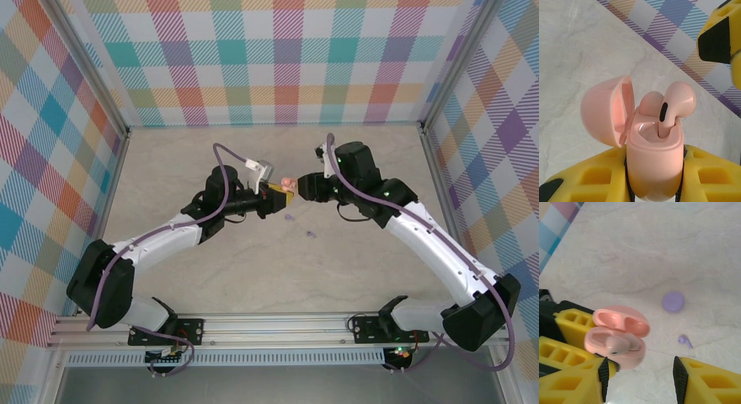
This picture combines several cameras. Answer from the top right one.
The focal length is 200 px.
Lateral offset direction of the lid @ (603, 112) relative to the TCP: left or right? left
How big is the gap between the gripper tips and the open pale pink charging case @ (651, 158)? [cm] 3.3 cm
